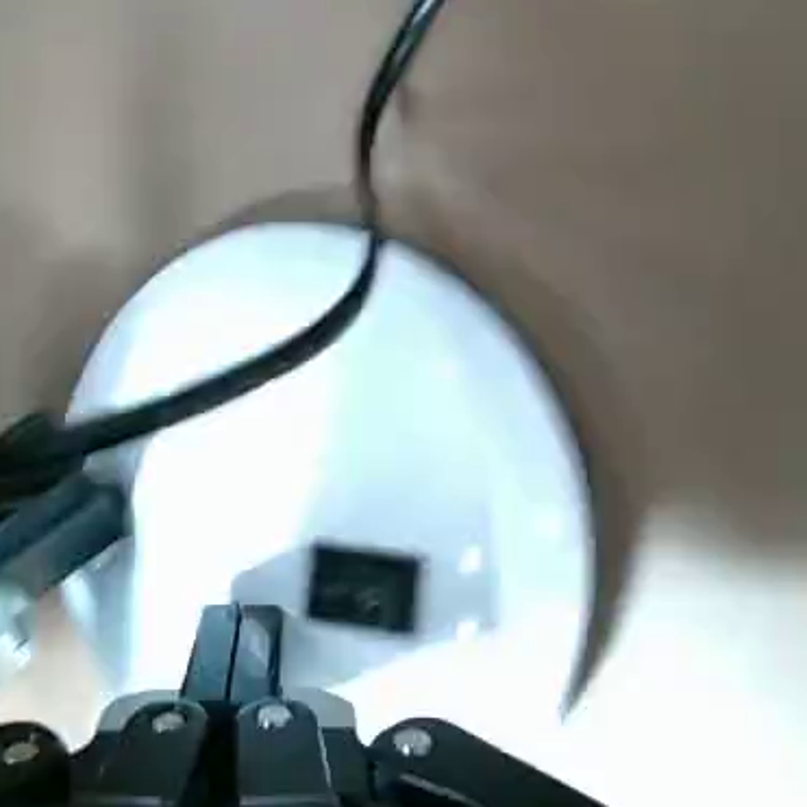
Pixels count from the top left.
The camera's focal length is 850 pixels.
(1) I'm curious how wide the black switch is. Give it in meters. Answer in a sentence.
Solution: My estimate is 0.023 m.
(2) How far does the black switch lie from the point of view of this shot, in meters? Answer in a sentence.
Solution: It's about 0.179 m away.
